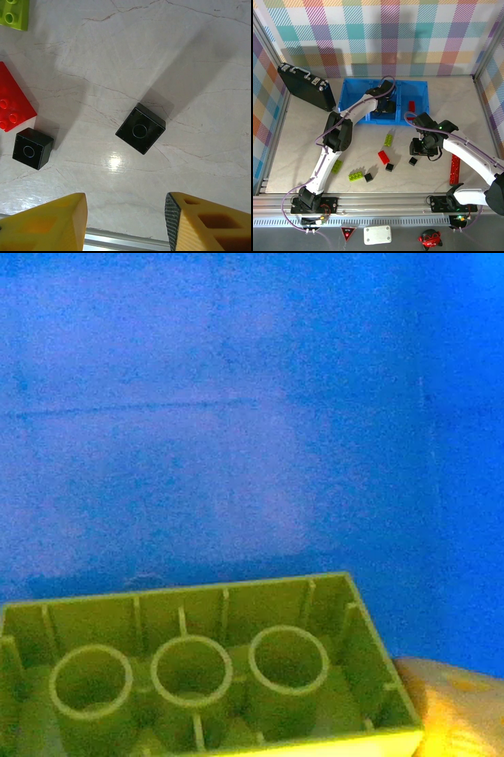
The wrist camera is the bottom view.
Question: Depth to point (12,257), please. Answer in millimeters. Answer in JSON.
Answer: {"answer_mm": 99}

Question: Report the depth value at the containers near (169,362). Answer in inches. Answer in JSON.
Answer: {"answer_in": 4.2}

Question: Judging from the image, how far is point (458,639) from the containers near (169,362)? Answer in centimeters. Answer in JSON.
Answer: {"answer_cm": 8.2}

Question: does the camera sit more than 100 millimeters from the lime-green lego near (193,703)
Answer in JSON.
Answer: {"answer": false}

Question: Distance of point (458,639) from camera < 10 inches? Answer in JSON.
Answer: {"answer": true}

